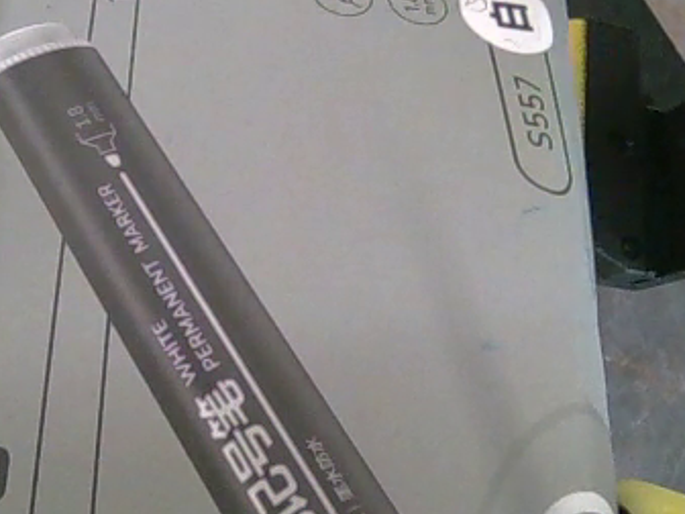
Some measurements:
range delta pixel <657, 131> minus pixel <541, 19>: 8.8 centimetres
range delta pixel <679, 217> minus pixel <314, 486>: 10.9 centimetres
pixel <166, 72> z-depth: 9.3 centimetres
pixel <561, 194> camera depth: 10.1 centimetres
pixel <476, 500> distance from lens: 8.2 centimetres
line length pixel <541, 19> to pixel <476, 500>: 6.6 centimetres
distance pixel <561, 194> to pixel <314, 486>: 4.7 centimetres
